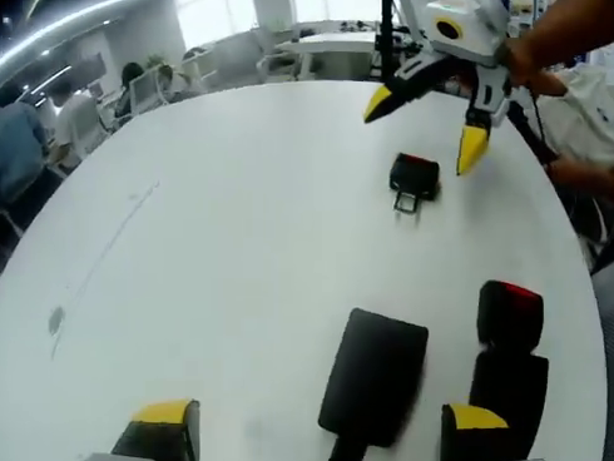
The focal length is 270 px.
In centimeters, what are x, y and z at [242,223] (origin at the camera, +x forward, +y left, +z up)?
(26.7, 6.6, 0.8)

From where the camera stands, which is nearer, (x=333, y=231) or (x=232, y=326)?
(x=232, y=326)

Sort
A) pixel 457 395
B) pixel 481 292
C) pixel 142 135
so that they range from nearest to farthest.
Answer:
pixel 457 395 < pixel 481 292 < pixel 142 135

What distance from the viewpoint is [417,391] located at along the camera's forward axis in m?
0.138

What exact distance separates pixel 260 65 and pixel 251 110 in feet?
7.017

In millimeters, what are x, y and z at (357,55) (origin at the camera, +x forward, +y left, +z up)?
(1801, -387, 1453)

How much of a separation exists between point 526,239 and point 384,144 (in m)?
0.221

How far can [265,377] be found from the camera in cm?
15.9

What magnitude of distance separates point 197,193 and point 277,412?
0.273 m

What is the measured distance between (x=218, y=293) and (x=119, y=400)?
0.136 metres

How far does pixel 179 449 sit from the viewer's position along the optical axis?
5.6 cm

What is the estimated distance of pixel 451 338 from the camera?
15.9 centimetres

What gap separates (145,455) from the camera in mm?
49

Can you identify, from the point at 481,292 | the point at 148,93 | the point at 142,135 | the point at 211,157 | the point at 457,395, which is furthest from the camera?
the point at 148,93

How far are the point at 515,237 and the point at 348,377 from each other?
22.7cm

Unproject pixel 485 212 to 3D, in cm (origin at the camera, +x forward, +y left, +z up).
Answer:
(24.2, -19.2, 2.8)

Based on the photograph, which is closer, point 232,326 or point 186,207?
point 232,326

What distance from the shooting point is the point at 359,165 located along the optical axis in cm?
31.3

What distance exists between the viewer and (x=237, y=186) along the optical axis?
31.6 centimetres

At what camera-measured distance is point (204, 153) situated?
399mm

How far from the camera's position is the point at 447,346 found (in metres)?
0.156

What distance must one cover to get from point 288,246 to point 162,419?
0.590 feet

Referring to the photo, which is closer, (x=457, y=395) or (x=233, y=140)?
(x=457, y=395)
